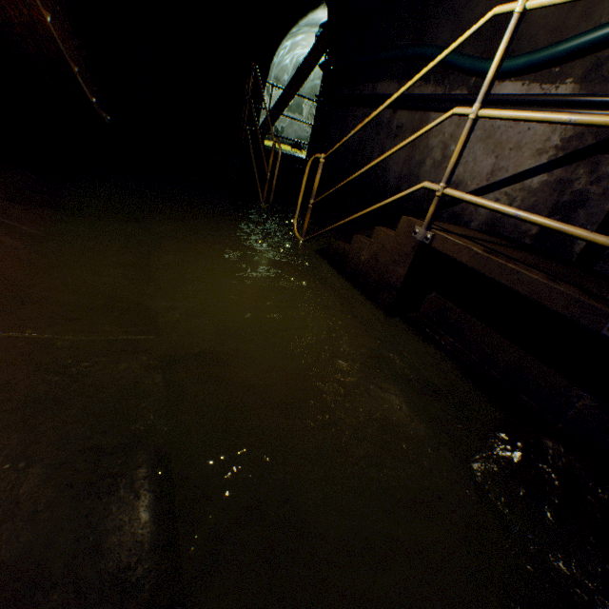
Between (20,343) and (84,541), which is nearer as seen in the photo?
(84,541)

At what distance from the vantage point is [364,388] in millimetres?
2020

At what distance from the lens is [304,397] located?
1.81 m

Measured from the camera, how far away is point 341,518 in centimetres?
127

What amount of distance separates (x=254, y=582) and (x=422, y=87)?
499 cm

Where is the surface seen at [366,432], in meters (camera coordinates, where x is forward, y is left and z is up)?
(1.70, -0.35, -0.71)

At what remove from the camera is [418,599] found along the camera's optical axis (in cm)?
109

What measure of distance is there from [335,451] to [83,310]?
63.9 inches

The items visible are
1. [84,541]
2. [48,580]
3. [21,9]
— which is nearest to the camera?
[48,580]

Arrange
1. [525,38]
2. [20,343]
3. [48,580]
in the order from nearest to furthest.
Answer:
[48,580] < [20,343] < [525,38]

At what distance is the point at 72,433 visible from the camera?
3.79 feet

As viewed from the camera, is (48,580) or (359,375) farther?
(359,375)

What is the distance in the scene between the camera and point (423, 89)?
387 centimetres

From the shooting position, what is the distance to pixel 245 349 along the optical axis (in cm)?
206

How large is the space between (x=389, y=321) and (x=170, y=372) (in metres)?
1.74

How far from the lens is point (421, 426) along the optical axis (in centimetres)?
184

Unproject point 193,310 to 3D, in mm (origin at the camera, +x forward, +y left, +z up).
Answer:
(2311, 841, -47)

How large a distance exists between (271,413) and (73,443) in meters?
0.86

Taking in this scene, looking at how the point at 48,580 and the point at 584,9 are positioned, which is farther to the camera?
the point at 584,9

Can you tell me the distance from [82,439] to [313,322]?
176 centimetres

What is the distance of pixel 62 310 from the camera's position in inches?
67.0

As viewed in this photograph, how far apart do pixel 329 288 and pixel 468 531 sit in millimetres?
2228

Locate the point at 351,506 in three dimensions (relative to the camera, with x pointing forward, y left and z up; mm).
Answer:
(1320, -204, -877)
